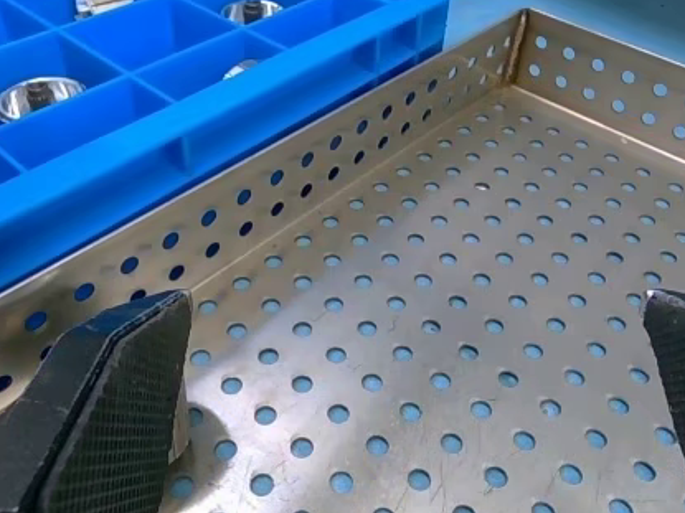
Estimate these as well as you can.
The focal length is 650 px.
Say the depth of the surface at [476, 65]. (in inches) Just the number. 11.7
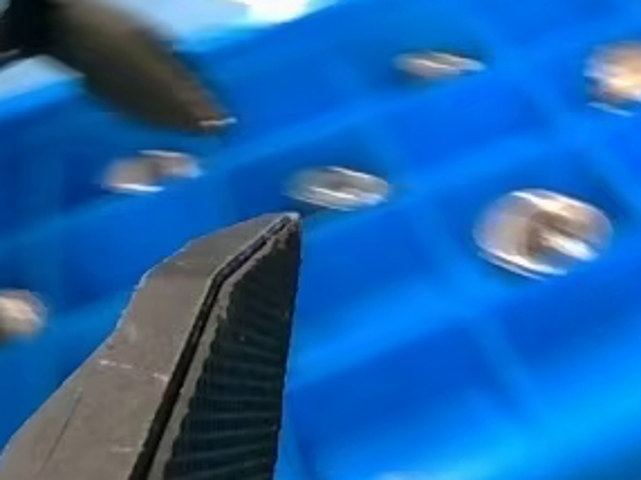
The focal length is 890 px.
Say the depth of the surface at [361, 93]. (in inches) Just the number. 12.9
